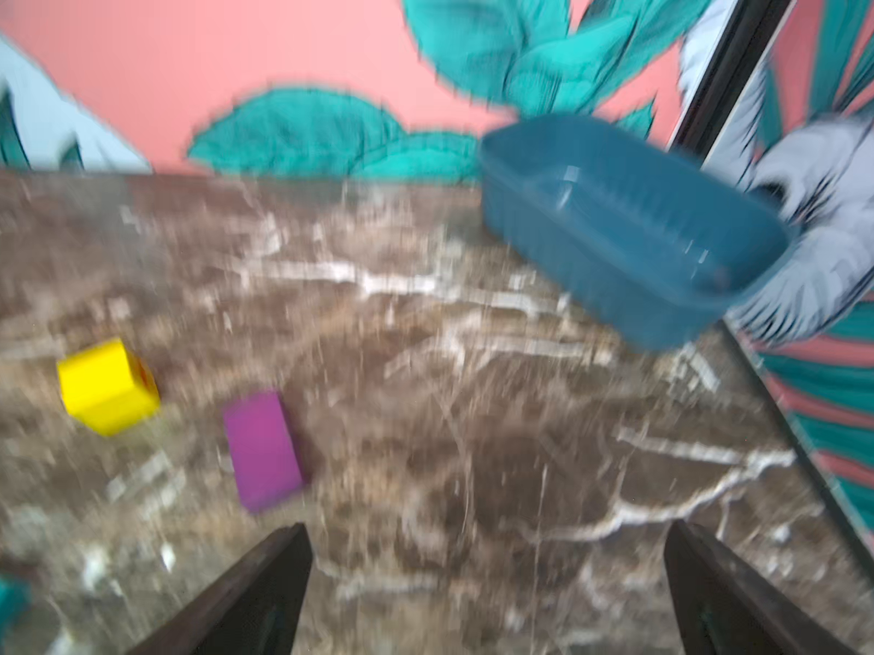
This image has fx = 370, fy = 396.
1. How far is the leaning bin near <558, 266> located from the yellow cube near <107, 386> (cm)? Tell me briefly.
~29.1 centimetres
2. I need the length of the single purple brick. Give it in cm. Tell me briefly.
It comes to about 6.2 centimetres.
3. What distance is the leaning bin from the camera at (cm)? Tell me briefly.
The camera is 29.6 centimetres from the leaning bin.
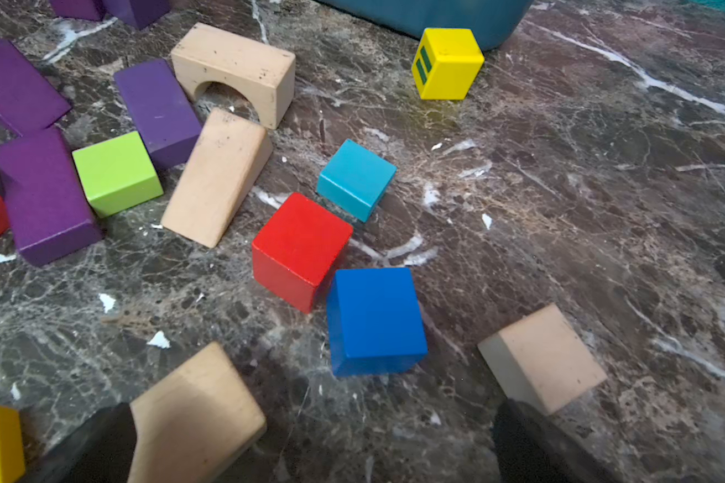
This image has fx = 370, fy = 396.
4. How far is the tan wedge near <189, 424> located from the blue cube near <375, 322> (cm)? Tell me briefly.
~6.6 centimetres
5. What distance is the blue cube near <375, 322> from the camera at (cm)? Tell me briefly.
The camera is 13.0 centimetres from the blue cube near <375, 322>.
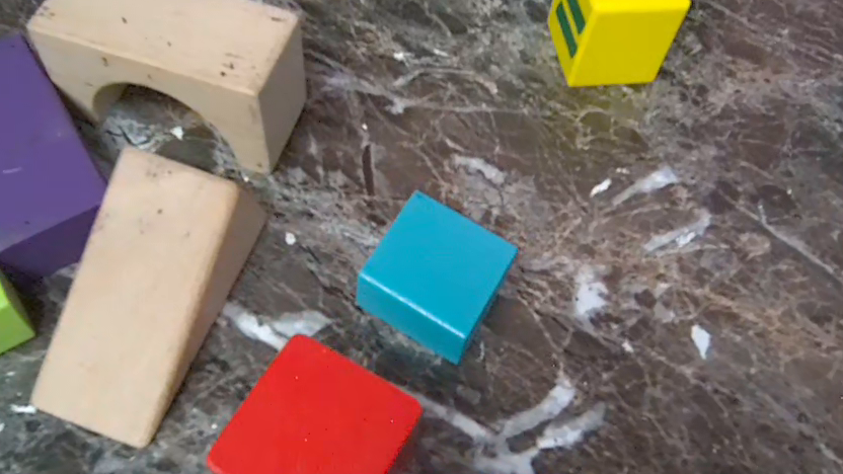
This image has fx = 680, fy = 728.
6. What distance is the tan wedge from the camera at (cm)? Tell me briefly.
The camera is 15.3 centimetres from the tan wedge.
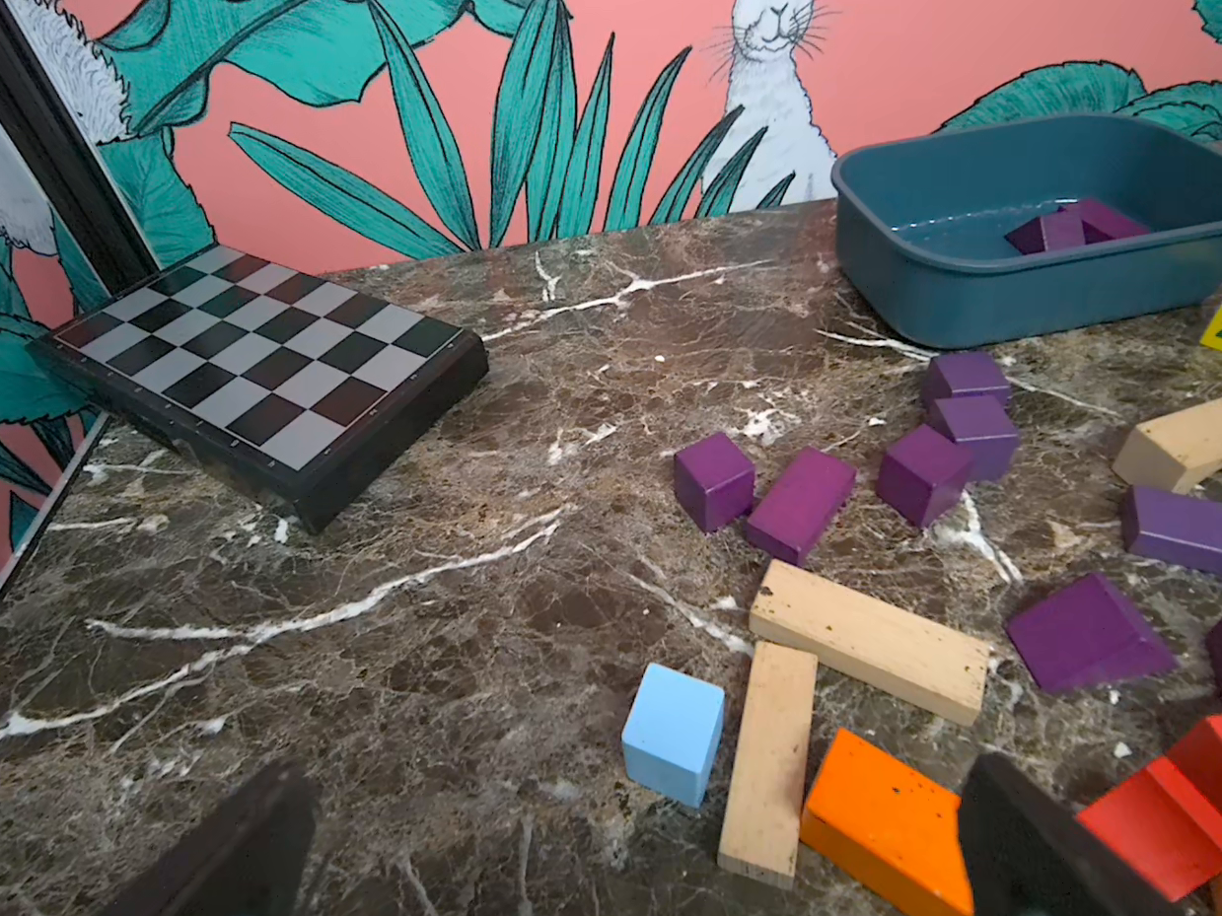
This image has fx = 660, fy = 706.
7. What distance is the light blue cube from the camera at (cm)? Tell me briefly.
The camera is 22.7 centimetres from the light blue cube.
